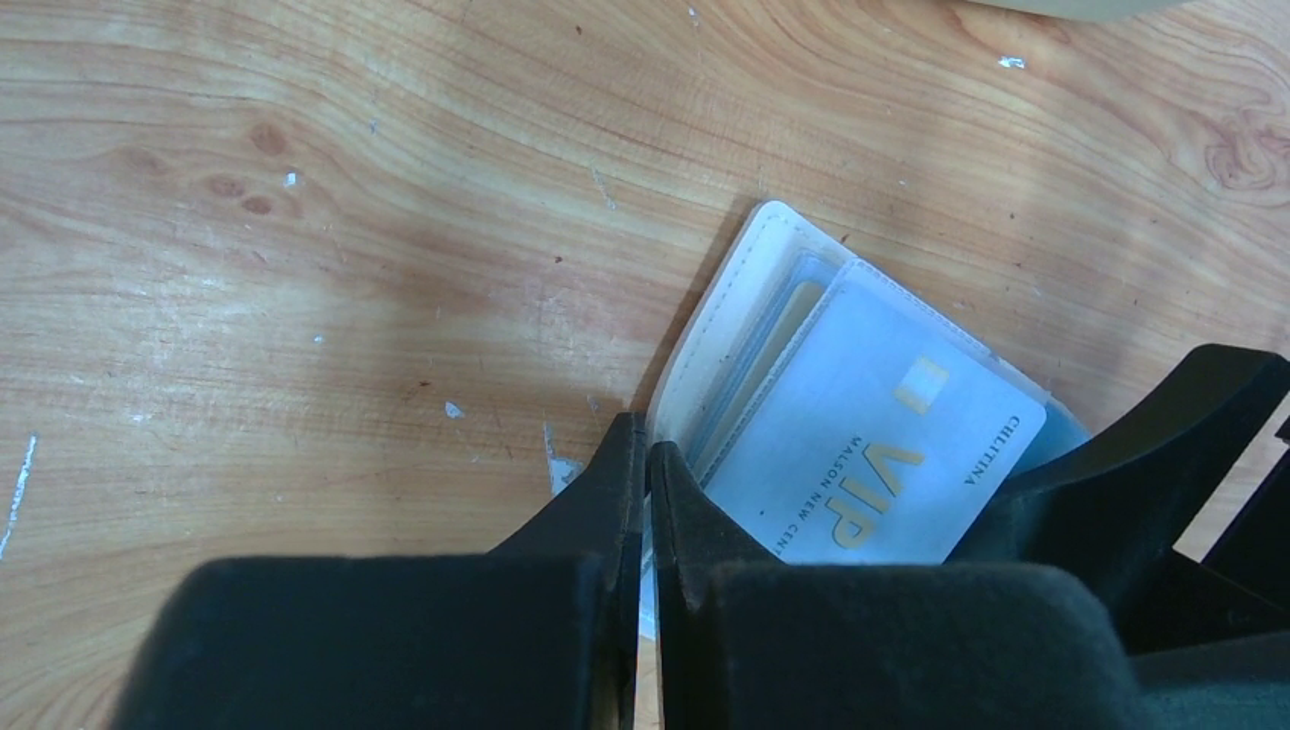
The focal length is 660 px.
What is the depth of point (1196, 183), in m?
0.22
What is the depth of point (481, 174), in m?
0.13
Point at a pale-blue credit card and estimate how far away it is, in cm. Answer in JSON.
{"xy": [884, 432], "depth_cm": 15.0}
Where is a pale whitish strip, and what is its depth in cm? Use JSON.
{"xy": [25, 472], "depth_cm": 10.8}
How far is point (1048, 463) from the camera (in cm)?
17.2
